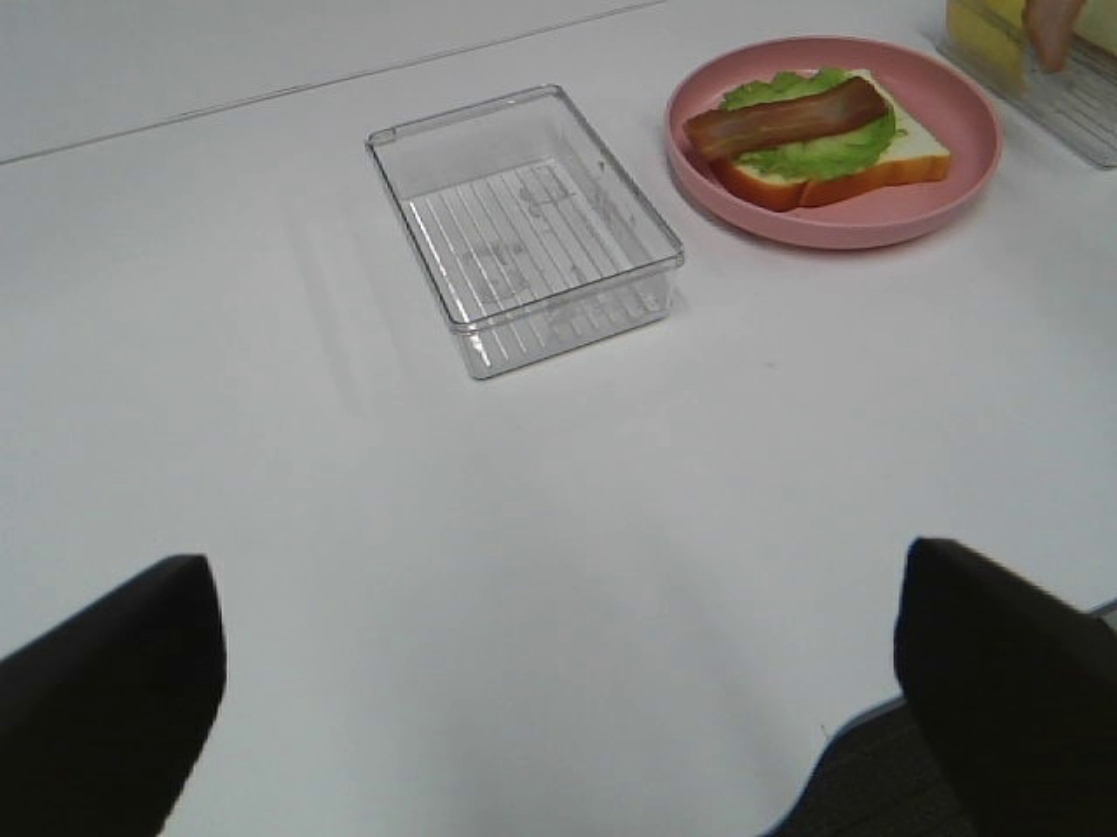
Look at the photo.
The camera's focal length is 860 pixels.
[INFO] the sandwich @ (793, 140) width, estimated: 13.9 cm
